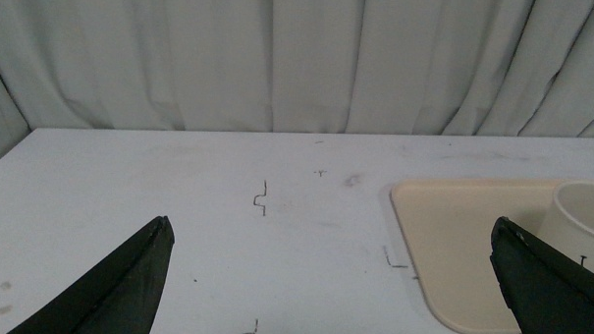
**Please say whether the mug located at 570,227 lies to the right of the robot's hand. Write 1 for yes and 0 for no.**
1

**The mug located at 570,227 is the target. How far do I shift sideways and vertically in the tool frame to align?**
right: 250 millimetres, down: 180 millimetres

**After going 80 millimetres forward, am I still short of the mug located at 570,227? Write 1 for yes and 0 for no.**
1

